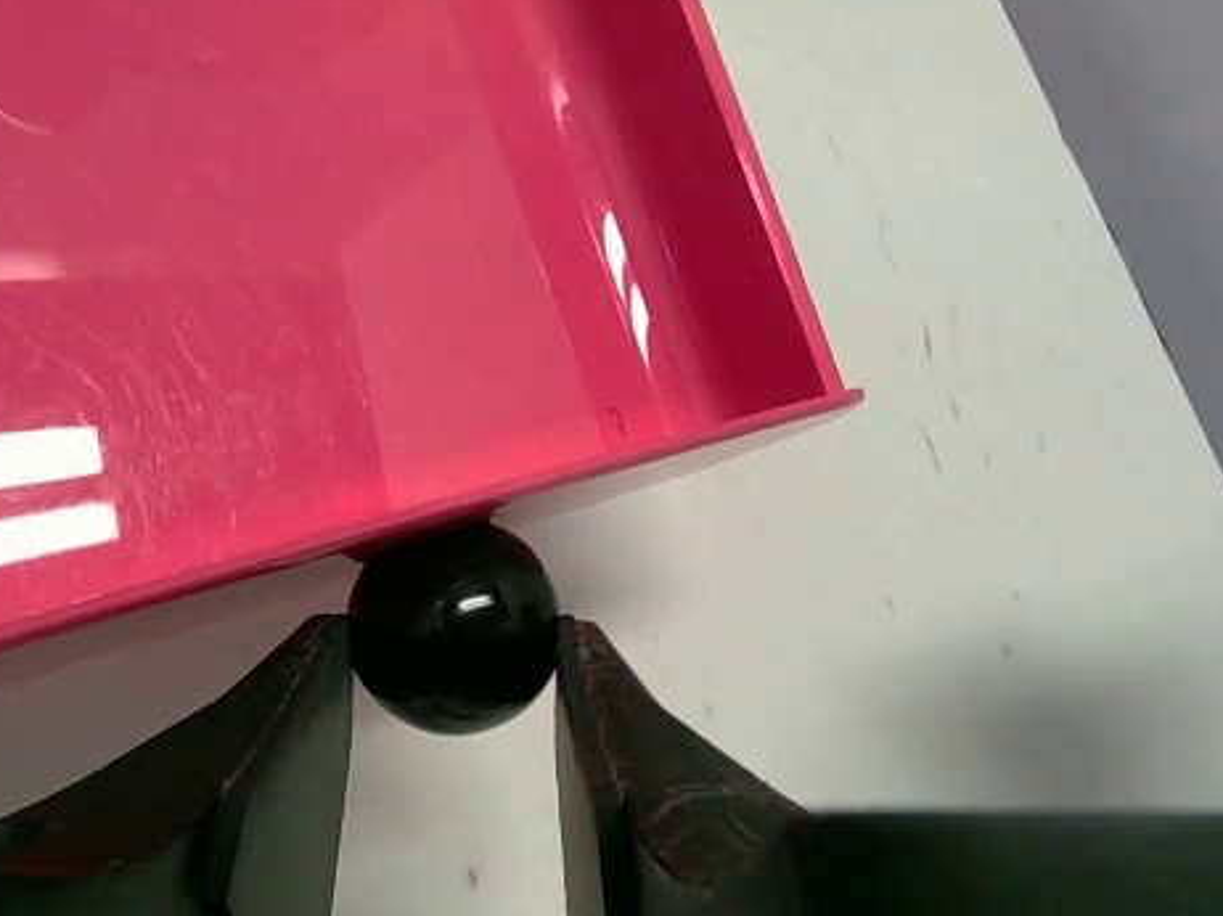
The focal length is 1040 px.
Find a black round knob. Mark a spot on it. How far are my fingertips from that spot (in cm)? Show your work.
Where the fingertips would meet: pixel (453, 643), depth ≈ 14.9 cm
Black round knob: pixel (451, 628), depth ≈ 13.4 cm
Ahead = object depth - fingertip depth = 13.4 - 14.9 = -1.5 cm
Right of the fingertips ≈ 0.0 cm
Down from the fingertips ≈ -0.4 cm
Distance = sqrt(ahead^2 + right^2 + down^2) = sqrt((-1.5)^2 + 0.0^2 + (-0.4)^2) = 1.6 cm
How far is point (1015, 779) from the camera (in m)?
0.31
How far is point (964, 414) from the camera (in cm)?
36.0
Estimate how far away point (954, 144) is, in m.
0.42
